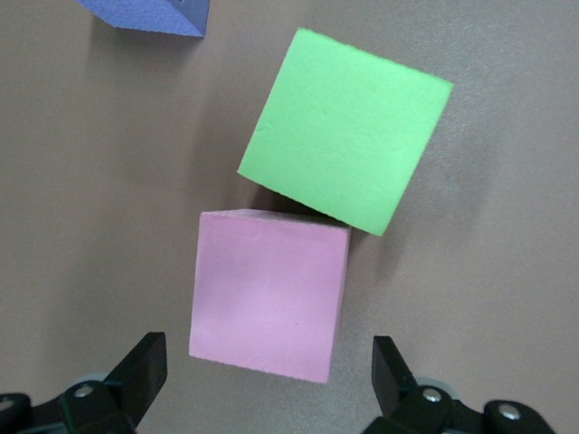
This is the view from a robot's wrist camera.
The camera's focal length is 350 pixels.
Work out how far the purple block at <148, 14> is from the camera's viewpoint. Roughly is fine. 18 centimeters
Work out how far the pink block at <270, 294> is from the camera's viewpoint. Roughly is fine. 14 centimeters
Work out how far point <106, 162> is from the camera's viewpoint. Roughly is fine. 22 centimeters
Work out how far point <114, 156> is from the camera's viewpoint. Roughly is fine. 22 centimeters
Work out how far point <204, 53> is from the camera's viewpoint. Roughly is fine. 20 centimeters
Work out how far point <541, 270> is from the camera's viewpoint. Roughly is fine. 18 centimeters
